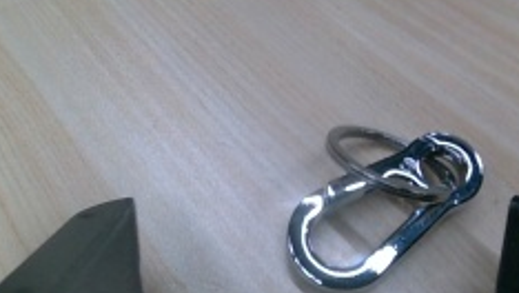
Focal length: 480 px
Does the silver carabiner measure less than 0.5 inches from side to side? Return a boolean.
false
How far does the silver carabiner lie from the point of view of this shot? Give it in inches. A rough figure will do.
I'd say 4 inches.
